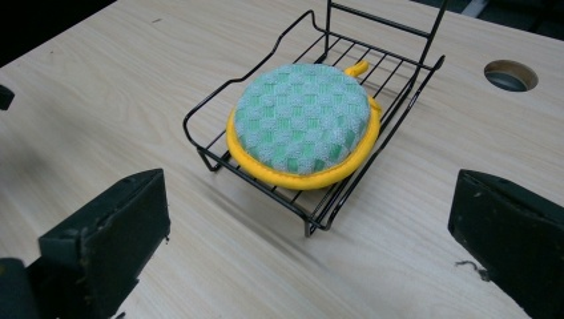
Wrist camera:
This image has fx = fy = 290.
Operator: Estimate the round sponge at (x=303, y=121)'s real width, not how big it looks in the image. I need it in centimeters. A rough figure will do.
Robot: 11
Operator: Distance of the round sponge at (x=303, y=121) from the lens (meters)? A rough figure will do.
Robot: 0.21
